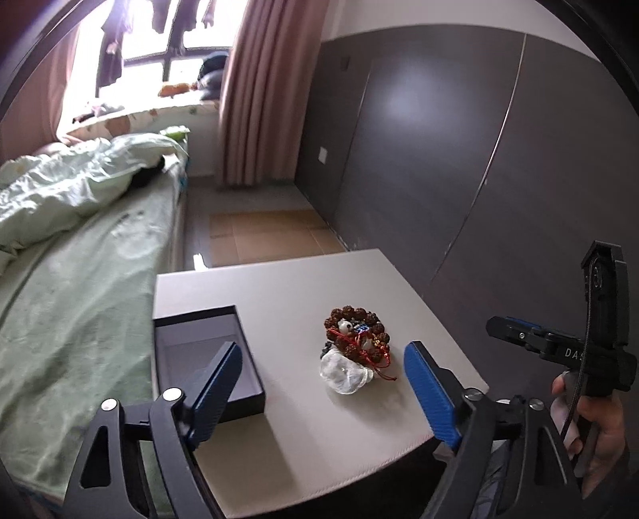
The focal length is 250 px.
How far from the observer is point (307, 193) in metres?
1.640

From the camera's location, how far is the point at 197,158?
4.623ft

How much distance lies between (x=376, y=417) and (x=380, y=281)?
0.249m

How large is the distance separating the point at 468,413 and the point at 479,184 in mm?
717

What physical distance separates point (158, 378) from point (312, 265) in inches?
12.40

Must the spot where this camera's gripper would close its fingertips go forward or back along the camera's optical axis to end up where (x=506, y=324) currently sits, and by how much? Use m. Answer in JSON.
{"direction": "forward", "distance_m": 0.035}

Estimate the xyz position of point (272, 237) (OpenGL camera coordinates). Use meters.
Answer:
(-0.255, 0.210, -1.254)

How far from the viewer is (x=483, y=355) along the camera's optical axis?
2.023 ft

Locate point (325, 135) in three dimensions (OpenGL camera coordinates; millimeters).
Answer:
(23, 848, -1295)

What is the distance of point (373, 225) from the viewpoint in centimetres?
105.2

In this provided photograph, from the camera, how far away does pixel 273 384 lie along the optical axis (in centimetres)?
26.3

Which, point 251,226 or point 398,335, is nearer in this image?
point 398,335

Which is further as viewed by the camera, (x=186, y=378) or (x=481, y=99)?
(x=481, y=99)

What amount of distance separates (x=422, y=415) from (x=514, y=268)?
50.7 cm

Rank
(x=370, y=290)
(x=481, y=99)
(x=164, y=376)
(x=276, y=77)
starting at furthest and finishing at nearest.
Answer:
(x=276, y=77), (x=481, y=99), (x=370, y=290), (x=164, y=376)

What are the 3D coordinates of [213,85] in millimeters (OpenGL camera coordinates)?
(-716, 1269, -1135)

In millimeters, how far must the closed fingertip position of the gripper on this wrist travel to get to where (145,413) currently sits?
94

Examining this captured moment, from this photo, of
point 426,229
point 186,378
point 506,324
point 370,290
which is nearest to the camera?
point 506,324

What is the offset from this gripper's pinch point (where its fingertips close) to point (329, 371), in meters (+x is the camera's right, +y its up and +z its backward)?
(0.010, -0.078, -0.151)

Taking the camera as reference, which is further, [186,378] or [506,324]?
[186,378]

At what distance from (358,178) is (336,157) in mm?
258

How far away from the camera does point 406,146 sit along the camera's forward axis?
2.593ft

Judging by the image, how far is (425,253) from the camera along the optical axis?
0.809 metres

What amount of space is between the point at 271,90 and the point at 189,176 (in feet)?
2.705

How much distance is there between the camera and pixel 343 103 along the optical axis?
107.1 cm

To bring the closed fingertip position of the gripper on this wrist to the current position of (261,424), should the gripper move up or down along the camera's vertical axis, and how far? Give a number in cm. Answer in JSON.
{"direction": "down", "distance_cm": 12.2}

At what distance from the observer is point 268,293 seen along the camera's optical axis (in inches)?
14.53
